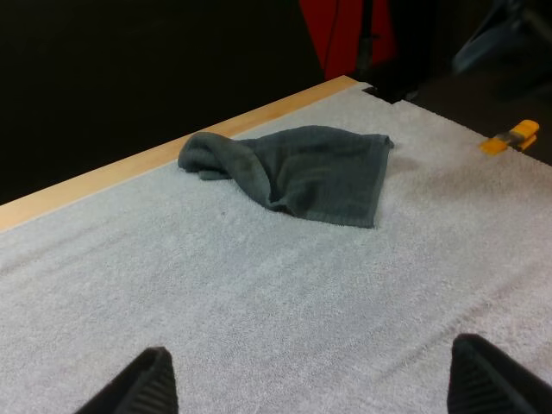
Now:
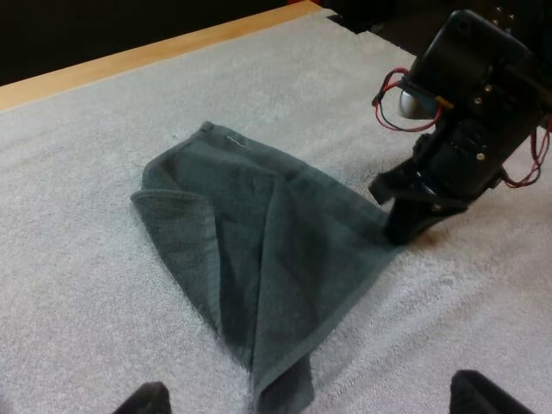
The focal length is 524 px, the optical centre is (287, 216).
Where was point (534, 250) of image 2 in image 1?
out of view
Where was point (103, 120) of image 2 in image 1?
[161, 205]
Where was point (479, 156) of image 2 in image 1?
moved
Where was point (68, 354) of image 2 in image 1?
out of view
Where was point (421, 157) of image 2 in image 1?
moved
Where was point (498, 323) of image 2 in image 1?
out of view
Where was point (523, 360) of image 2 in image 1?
out of view
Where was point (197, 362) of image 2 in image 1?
out of view
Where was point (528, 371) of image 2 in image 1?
out of view
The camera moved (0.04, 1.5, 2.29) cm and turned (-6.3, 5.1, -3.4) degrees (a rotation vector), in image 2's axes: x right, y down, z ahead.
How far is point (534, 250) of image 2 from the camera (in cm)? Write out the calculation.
Match in image 1: out of view, so can't triangulate
Estimated depth ≈ 51.7 cm
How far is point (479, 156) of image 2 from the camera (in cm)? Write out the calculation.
Match in image 1: it moved, so can't triangulate
Estimated depth ≈ 40.1 cm
